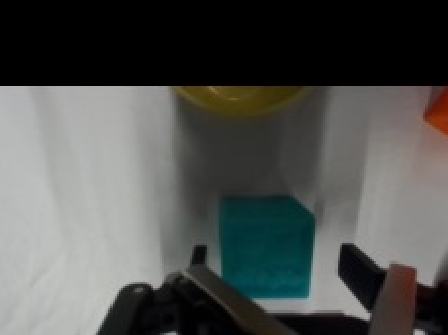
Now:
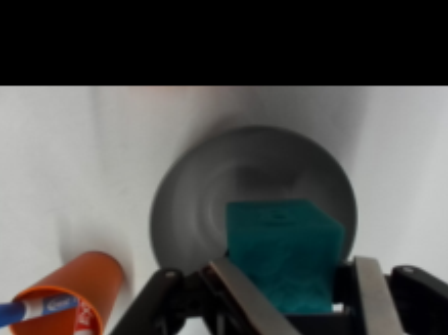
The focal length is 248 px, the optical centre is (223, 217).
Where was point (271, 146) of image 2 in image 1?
out of view
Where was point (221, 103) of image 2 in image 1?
out of view
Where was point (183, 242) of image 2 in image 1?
out of view
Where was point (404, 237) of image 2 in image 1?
out of view
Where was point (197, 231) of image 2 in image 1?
out of view
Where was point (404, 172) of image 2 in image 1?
out of view
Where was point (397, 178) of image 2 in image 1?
out of view
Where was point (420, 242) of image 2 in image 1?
out of view
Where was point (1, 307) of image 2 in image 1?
out of view
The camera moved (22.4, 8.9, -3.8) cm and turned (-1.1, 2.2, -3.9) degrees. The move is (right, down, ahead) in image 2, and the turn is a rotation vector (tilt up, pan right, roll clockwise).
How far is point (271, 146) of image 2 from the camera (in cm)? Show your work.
Same point in image 1: out of view, so can't triangulate
Estimated depth ≈ 22.0 cm
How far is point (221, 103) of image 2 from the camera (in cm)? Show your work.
Same point in image 1: out of view, so can't triangulate
Estimated depth ≈ 23.2 cm
